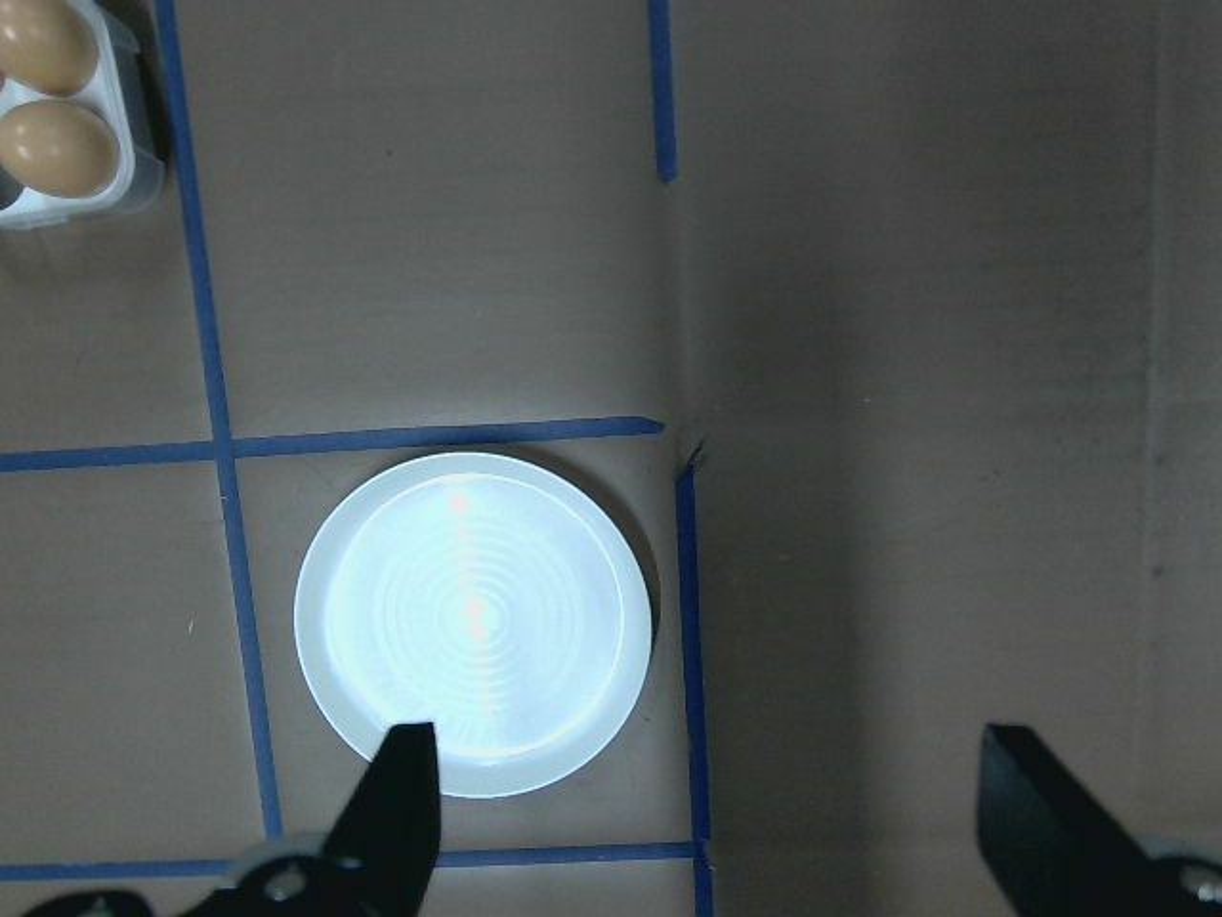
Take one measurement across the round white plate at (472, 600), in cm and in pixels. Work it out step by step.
Actual size: about 18.4 cm
Edges: (310, 549), (639, 695)
Apparent size = sqrt((639 - 310)^2 + (695 - 549)^2) = 360 px
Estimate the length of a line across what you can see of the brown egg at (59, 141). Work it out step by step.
Actual size: about 4.1 cm
Edges: (59, 102), (59, 195)
Apparent size = 195 - 102 = 93 px
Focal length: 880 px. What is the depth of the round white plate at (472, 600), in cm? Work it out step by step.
Distance from the camera = focal length * actual size / apparent size = 880 * 18.4 / 360 = 45.0 cm
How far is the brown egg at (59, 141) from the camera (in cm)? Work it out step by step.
Distance from the camera = focal length * actual size / apparent size = 880 * 4.1 / 93 = 38.8 cm
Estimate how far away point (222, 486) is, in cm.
46.0
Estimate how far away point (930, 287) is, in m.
0.432
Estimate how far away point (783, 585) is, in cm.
45.8
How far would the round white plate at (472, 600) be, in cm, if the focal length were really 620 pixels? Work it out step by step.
Distance from the camera = focal length * actual size / apparent size = 620 * 18.4 / 360 = 31.7 cm
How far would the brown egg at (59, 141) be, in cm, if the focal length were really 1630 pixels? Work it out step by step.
Distance from the camera = focal length * actual size / apparent size = 1630 * 4.1 / 93 = 71.9 cm
